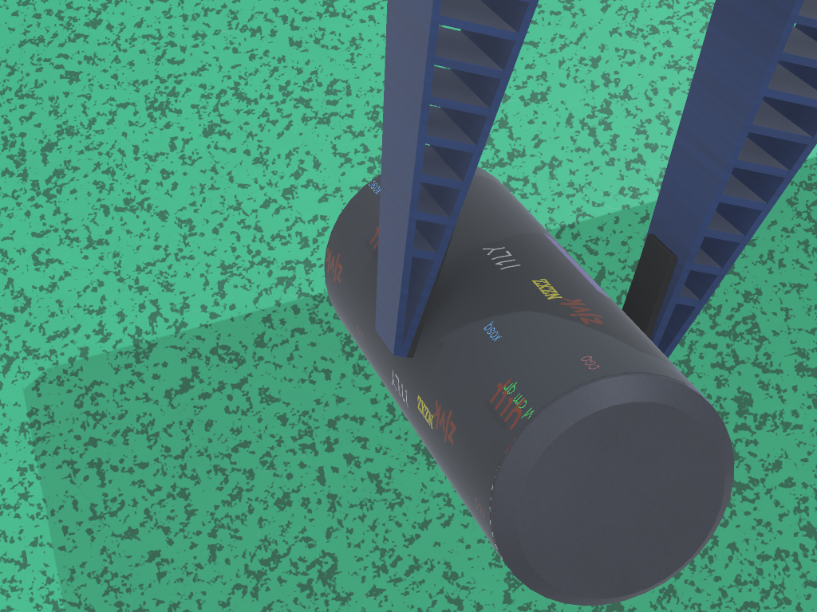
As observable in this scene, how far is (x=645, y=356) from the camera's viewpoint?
0.467 m

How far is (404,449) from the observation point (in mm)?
1644

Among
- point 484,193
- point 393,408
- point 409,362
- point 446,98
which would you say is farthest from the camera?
point 393,408

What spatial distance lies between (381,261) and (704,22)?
130.8cm

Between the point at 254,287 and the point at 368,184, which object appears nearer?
the point at 368,184

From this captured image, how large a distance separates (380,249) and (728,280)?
119.2 cm

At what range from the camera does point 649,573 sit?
1.547 ft

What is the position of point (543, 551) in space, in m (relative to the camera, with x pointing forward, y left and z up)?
(0.461, -0.027, -0.049)

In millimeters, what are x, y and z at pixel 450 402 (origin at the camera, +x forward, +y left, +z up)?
(482, -9, -20)

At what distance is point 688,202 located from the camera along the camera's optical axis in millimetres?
514

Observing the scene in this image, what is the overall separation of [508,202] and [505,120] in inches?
47.97

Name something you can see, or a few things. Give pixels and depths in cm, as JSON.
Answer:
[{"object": "can", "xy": [543, 404], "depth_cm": 45.4}]

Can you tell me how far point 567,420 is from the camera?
45.1 cm

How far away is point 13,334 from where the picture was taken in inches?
67.81

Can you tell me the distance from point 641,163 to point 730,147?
1.232 meters

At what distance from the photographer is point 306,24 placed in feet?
5.962

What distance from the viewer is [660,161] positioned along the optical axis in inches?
67.93

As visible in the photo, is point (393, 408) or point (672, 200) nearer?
point (672, 200)
